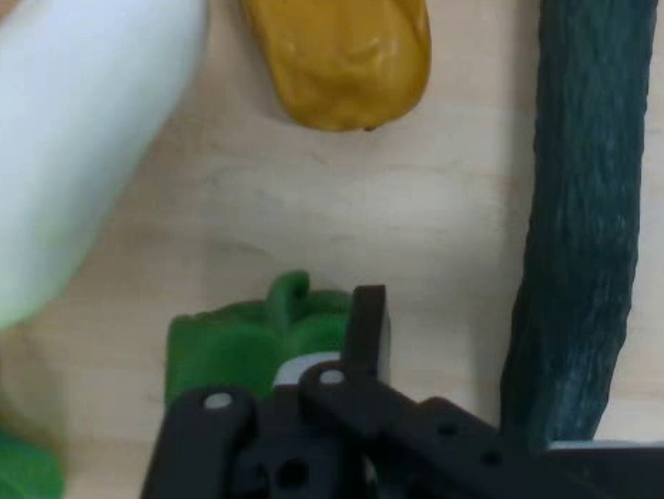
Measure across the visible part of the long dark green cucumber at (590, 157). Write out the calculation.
True size ≈ 3.2 cm
Opposite edges: (536, 152), (640, 162)
Size in the image = √((640 − 536)² + (162 − 152)²) = 104 px
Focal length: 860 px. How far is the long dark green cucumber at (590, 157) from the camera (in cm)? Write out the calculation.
Depth = focal length × true size / size in the image = 860 × 3.2 / 104 = 26.5 cm
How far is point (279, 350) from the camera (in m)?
0.234
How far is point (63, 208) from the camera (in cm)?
24.8
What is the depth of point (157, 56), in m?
0.257
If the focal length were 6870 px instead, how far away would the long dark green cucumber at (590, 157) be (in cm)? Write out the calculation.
Depth = focal length × true size / size in the image = 6870 × 3.2 / 104 = 211.4 cm
